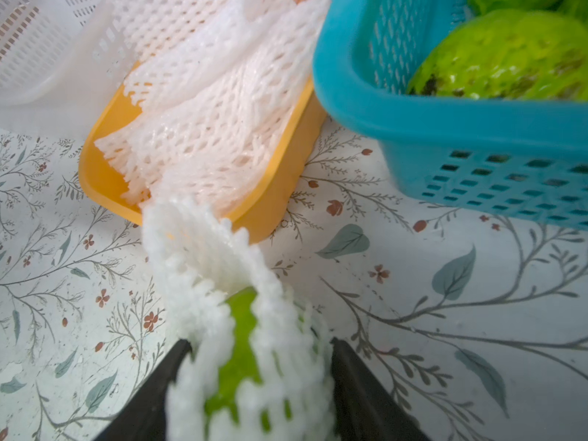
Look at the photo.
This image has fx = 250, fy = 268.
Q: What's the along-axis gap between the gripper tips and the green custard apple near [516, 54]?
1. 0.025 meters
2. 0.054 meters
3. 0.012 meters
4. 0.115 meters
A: 2
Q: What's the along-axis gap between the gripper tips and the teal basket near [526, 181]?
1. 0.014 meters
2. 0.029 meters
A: 2
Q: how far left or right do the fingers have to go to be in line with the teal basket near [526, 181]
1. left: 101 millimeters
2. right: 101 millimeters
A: 2
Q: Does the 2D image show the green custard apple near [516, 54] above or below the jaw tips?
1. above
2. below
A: 1
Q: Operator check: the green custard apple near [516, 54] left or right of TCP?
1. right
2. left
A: 1
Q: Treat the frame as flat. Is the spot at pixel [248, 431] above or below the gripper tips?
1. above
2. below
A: 2
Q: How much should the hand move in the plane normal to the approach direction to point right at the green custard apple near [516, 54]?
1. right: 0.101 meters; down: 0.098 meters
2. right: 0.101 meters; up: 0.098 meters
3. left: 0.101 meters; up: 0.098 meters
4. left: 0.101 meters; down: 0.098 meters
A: 2
